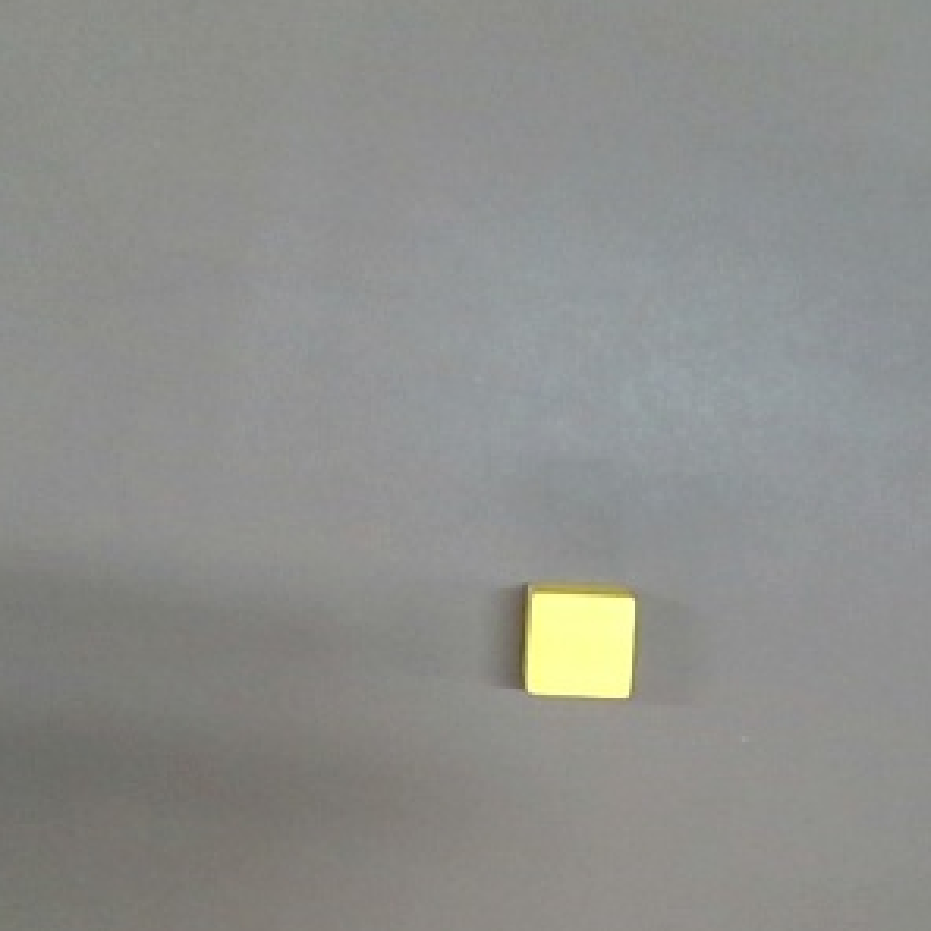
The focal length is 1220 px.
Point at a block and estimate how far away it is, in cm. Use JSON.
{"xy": [580, 646], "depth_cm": 58.4}
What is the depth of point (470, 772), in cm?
63.4
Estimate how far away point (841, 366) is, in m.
0.61
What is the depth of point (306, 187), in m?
0.59
